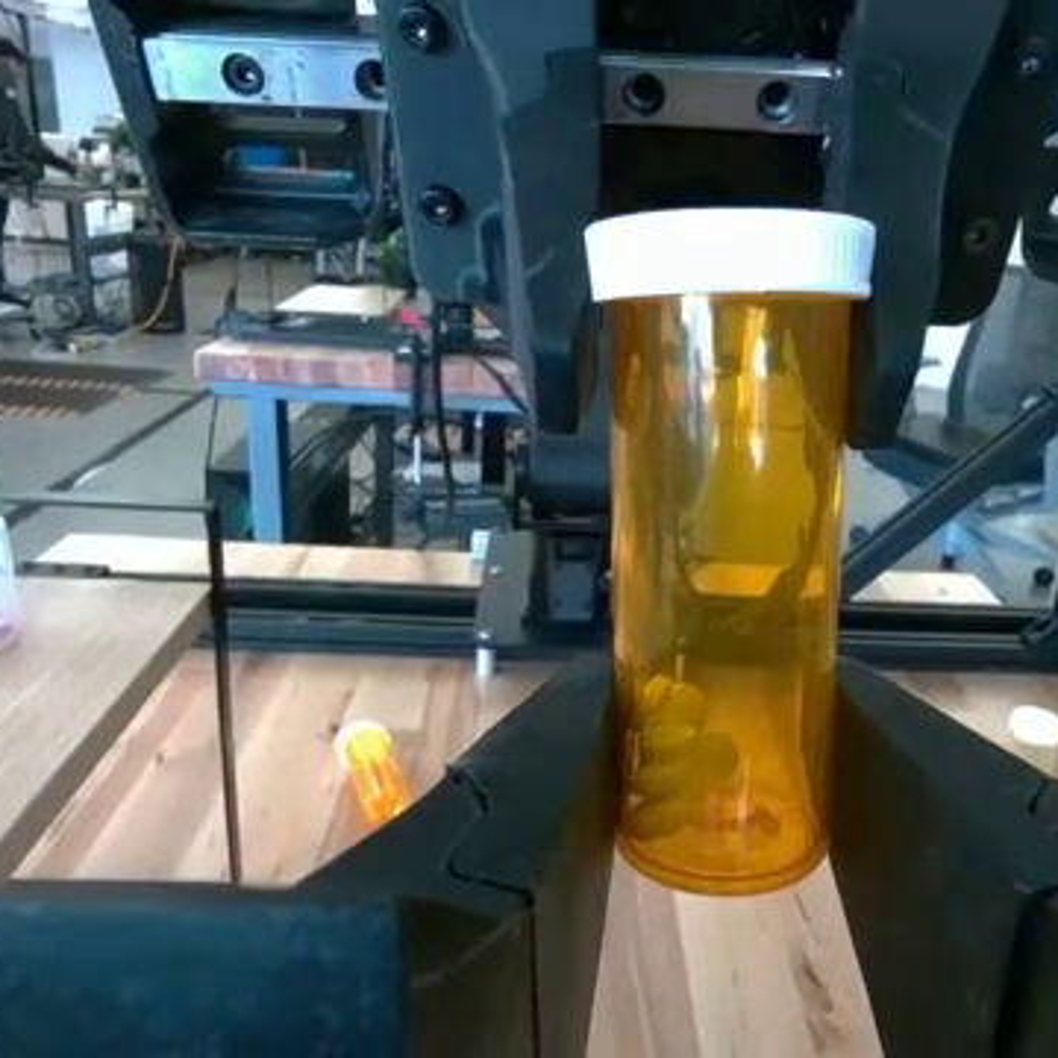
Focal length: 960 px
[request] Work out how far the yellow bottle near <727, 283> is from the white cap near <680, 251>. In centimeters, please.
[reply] 0.5 centimeters.
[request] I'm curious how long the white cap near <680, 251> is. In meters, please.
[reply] 0.027 meters.
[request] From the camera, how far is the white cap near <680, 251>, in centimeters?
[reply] 8.7 centimeters.
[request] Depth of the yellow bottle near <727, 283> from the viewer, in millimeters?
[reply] 87 millimeters.
